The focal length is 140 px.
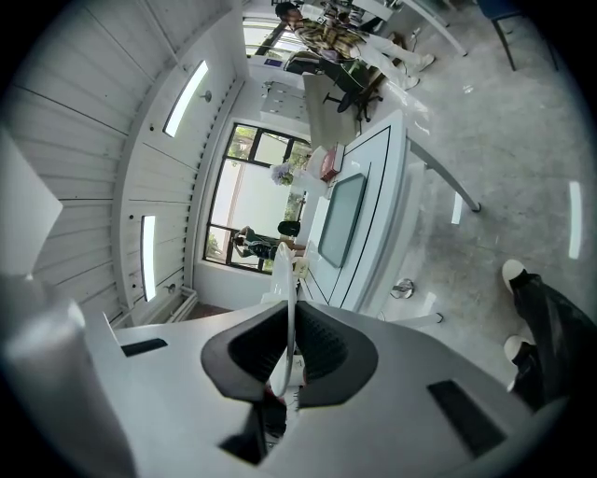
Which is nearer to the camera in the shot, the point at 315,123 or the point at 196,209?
the point at 315,123

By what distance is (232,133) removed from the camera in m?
2.904

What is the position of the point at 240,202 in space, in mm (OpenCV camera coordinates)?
(-1352, -807, 3259)

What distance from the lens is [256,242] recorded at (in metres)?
2.618

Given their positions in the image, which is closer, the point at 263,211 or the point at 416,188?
the point at 416,188

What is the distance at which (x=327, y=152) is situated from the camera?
74.3 centimetres

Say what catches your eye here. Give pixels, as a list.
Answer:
- plate [286, 280]

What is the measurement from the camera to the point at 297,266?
0.789 m

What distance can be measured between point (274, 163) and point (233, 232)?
1.985 m

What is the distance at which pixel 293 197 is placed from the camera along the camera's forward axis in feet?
11.184

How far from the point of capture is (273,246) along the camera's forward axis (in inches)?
104.06

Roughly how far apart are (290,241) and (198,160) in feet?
8.963

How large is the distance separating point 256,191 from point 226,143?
1439 mm

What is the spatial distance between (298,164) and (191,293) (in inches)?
165.07

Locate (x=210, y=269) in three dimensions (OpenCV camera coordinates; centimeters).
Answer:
(-209.0, 83.5, 310.2)

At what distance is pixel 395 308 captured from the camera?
0.916 metres

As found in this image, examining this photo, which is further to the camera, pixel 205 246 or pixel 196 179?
pixel 205 246

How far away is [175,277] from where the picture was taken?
2.572 m
